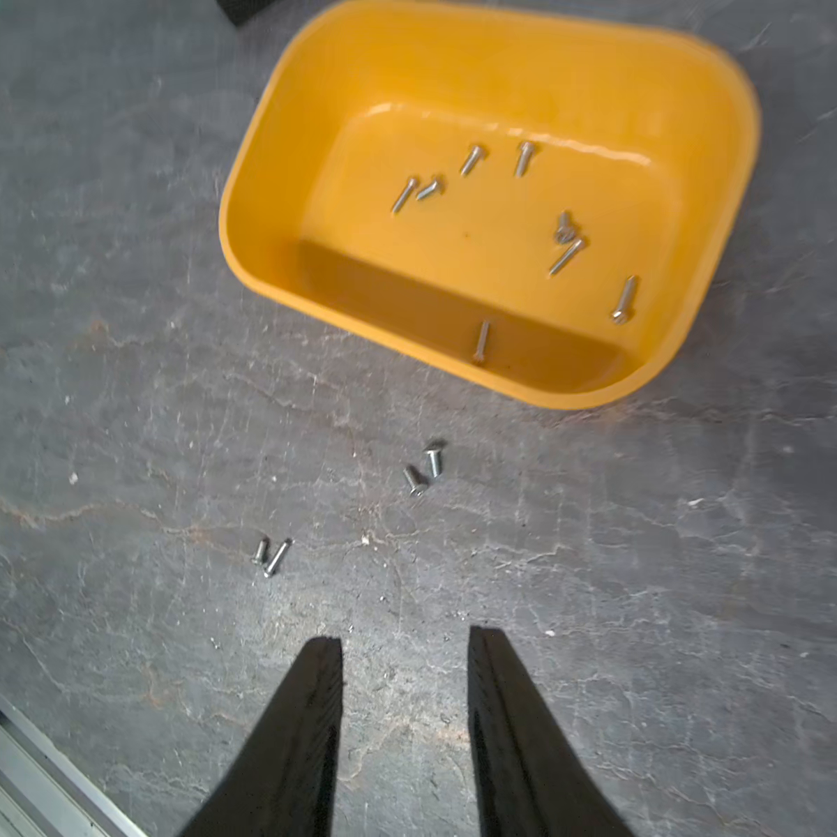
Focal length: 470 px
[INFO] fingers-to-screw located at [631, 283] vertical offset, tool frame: up by 3.0 centimetres
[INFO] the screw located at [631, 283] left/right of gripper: right
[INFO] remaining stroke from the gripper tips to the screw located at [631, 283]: 19.0 centimetres
